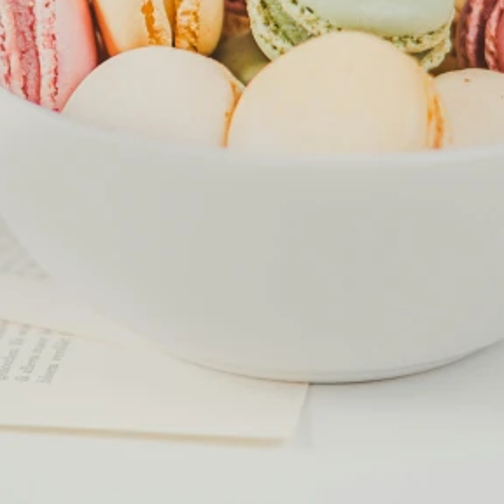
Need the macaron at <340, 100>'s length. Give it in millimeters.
42 millimeters end to end.
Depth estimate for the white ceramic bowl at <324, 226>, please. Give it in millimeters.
Close to 441 millimeters.
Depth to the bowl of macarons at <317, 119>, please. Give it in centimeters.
Maybe 45.1 centimeters.
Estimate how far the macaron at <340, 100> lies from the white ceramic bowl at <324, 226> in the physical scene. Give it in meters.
Looks like 0.027 meters.
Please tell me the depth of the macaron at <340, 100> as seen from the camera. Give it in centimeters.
It's 45.1 centimeters away.
